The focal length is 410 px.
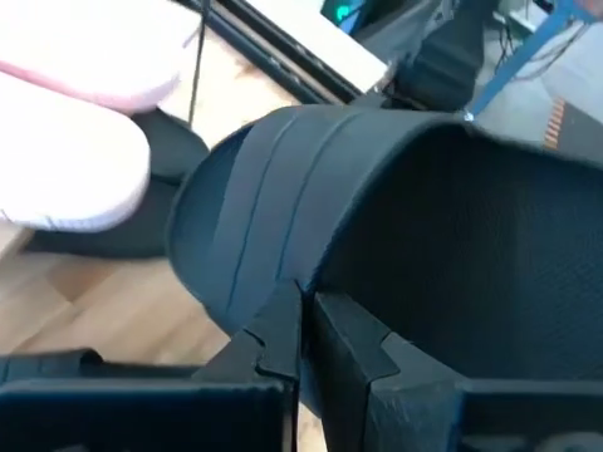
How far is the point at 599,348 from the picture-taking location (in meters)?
0.131

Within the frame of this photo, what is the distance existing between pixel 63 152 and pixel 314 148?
7.29 inches

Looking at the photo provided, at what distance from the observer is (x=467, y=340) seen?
14.7cm

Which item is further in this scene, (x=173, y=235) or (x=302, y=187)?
(x=173, y=235)

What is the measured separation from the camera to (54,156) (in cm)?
22.7

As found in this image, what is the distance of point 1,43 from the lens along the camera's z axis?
0.238 metres

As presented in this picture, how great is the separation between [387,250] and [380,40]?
1.916 m

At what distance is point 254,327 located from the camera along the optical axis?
0.076m

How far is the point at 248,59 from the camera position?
1.891ft

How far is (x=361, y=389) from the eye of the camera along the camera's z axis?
0.206 feet

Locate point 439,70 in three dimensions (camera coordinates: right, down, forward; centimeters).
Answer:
(15.4, -17.5, 47.0)

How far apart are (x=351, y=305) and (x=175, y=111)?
0.456m

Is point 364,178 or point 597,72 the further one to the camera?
point 597,72

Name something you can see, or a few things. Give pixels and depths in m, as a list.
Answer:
- strap (248, 214): 0.123 m

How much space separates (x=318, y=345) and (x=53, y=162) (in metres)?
0.211

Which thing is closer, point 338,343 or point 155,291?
point 338,343

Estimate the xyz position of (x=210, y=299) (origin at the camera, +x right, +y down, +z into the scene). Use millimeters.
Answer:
(-29, 24, 128)

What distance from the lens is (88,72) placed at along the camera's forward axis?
25.0 centimetres
